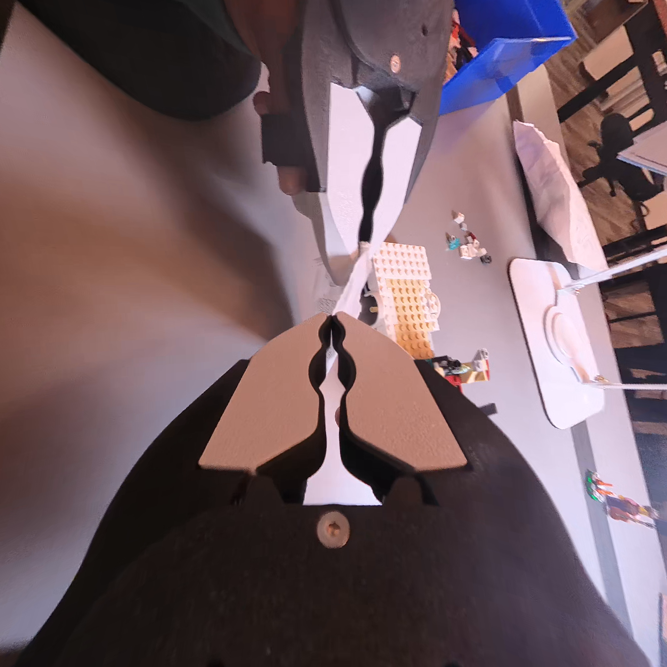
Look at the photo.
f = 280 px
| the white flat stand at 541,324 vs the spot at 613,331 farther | The spot at 613,331. |
